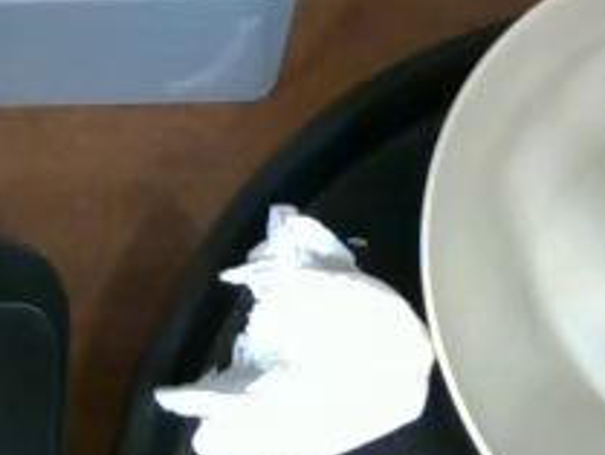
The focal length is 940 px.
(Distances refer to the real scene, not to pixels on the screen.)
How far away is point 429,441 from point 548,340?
5.0 centimetres

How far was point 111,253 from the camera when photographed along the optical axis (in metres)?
0.31

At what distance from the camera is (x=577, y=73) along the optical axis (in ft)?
1.00

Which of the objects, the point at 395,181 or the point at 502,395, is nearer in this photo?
the point at 502,395

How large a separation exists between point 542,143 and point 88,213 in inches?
5.91

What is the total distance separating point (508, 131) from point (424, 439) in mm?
97

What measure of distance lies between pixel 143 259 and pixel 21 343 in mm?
47

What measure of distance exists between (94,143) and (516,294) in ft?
0.49

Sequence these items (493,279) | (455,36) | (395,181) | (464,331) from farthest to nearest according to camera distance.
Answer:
(455,36) > (395,181) > (493,279) > (464,331)

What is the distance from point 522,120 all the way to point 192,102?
11.1cm

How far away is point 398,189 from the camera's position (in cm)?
31.6

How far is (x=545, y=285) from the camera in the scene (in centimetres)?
30.8

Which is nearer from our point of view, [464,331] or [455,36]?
[464,331]

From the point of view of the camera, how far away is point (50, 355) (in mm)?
292

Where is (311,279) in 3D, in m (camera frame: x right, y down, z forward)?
(0.002, 0.014, 0.254)

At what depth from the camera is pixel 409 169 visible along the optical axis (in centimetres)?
31.8

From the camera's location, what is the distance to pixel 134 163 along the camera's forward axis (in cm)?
31.8

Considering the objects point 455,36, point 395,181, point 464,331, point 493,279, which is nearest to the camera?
point 464,331

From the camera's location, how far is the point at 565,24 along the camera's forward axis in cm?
28.9

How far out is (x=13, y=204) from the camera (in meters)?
0.31

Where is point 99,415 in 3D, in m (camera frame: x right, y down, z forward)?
(-0.063, 0.059, 0.289)

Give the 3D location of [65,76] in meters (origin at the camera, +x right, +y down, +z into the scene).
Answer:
(-0.076, -0.048, 0.295)

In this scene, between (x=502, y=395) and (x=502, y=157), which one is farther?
(x=502, y=157)
